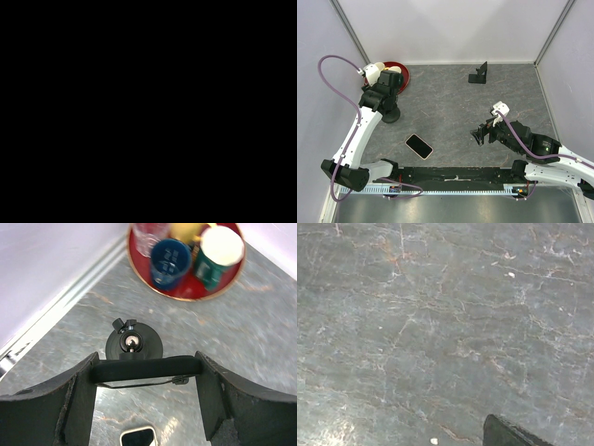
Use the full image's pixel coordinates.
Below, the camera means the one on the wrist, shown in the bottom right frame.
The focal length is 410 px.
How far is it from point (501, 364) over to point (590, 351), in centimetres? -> around 8.8 centimetres
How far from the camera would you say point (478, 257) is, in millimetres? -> around 484 millimetres
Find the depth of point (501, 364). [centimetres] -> around 43.1 centimetres
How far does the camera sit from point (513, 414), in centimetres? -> around 41.0 centimetres
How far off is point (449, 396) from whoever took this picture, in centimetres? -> around 41.6 centimetres
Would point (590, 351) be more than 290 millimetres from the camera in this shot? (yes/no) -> yes
